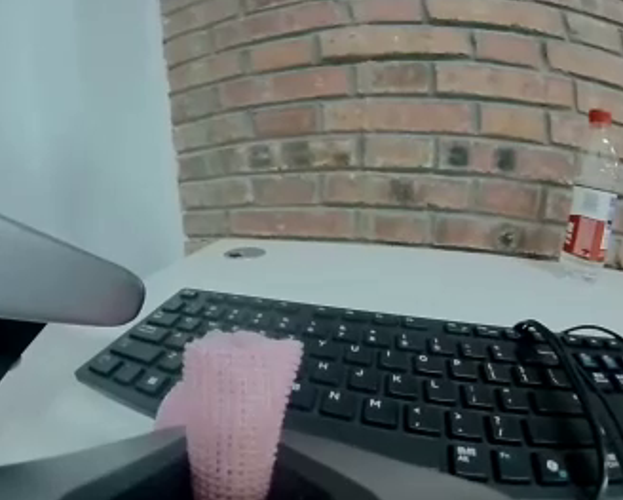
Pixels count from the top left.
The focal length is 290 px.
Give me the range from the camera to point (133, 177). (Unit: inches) 17.6 in
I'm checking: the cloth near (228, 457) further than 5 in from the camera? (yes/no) no
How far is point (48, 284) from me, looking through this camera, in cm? 6.6 cm
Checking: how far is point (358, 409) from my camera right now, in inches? 4.8 in
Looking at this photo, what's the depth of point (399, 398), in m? 0.131 m
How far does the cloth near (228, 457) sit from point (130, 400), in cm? 9.5 cm
